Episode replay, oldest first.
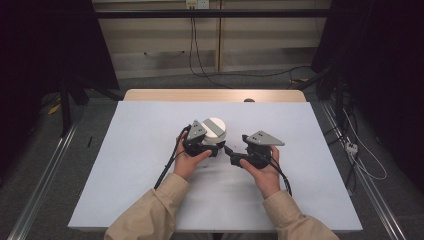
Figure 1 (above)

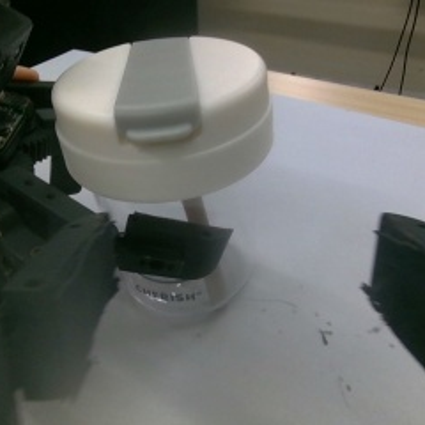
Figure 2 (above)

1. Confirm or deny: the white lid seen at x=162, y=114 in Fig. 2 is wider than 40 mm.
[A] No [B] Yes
B
